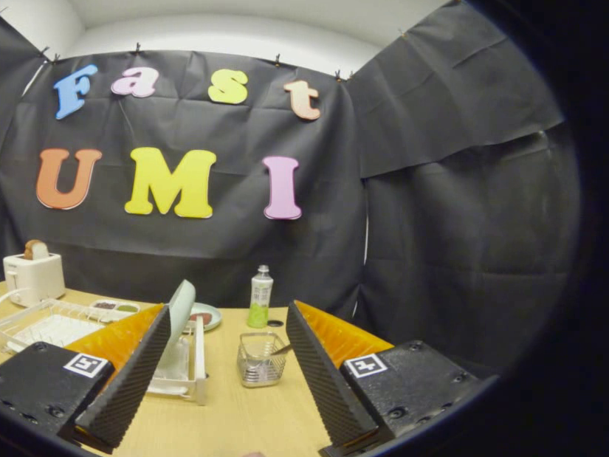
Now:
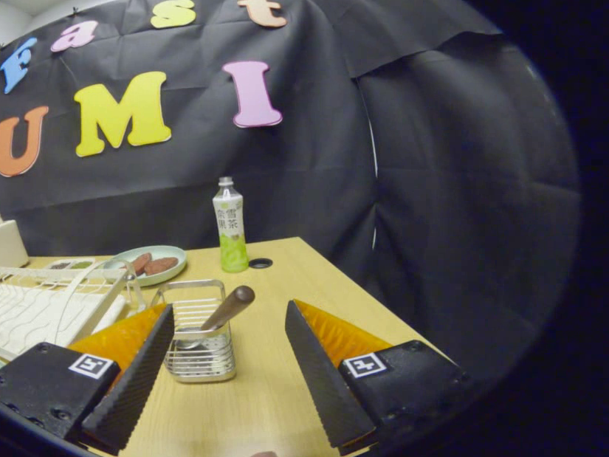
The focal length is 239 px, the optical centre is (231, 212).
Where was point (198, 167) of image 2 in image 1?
[230, 246]
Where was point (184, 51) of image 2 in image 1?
[232, 133]
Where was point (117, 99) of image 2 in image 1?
[171, 169]
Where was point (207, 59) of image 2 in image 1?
[250, 146]
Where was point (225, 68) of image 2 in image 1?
[264, 160]
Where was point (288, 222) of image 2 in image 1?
[290, 294]
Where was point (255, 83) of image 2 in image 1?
[285, 180]
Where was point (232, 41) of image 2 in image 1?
[273, 131]
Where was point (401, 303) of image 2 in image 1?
hidden
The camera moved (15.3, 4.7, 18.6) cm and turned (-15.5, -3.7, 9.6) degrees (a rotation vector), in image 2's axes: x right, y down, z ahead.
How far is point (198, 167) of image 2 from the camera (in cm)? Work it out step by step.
In image 1: (230, 246)
Lens distortion: too large to triangulate
Depth ~ 70.7 cm
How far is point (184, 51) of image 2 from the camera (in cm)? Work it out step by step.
In image 1: (232, 133)
Lens distortion: too large to triangulate
Depth ~ 63.5 cm
